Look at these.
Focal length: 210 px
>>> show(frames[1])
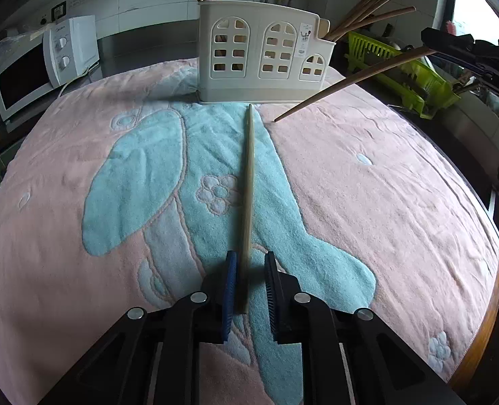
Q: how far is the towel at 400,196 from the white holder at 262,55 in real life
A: 23.1 centimetres
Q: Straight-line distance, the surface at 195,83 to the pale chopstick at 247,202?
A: 26.7 centimetres
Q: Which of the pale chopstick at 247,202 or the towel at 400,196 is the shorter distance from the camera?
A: the pale chopstick
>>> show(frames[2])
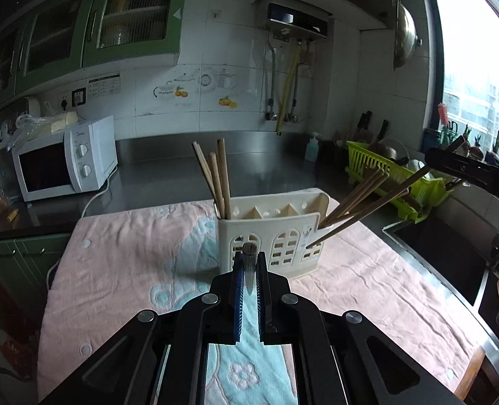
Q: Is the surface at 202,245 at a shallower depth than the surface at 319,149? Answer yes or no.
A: yes
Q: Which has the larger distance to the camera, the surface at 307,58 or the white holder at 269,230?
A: the surface at 307,58
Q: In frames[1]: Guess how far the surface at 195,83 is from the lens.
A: 30.3 centimetres
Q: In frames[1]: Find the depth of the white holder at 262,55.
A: 20.9 centimetres
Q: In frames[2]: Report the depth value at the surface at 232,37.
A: 79.9 centimetres
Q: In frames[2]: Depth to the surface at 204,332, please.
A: 6.4 centimetres
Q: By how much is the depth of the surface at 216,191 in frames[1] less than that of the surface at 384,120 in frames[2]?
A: 70.7 centimetres
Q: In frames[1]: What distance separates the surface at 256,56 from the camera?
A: 21.0 centimetres
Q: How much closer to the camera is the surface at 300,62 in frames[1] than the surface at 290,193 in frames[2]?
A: 11.6 centimetres
